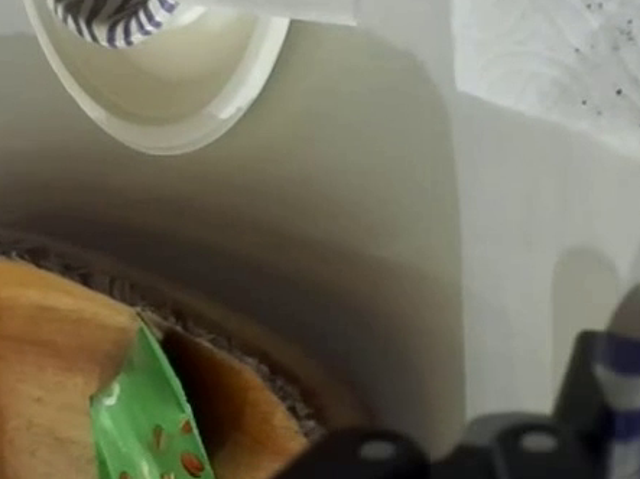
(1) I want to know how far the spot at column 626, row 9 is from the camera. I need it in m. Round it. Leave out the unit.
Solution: 0.32
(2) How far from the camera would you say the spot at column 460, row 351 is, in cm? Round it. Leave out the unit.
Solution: 39
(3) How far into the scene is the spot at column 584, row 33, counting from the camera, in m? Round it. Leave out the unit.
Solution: 0.33
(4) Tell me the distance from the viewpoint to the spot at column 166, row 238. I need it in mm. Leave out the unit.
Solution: 523
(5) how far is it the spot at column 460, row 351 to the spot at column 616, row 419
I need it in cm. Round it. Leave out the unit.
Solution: 26
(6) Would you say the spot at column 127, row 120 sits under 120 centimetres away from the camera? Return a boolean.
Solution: True
